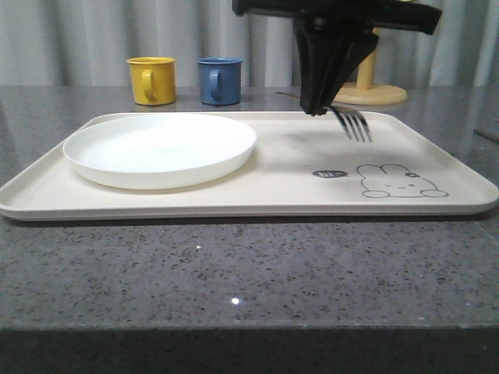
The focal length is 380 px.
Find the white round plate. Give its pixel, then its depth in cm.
(98, 150), 40.5 cm
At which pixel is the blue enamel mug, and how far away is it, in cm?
(219, 75), 58.7 cm
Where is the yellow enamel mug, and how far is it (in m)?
(152, 77), 0.586 m
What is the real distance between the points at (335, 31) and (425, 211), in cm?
14.5
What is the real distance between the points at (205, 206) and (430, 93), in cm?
68.3
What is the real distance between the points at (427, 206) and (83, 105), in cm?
79.7
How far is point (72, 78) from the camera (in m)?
0.83
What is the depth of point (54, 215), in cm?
26.3
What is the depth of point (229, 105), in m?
0.62
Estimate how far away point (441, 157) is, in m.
0.36
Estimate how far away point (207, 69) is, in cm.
59.6
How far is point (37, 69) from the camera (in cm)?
76.1
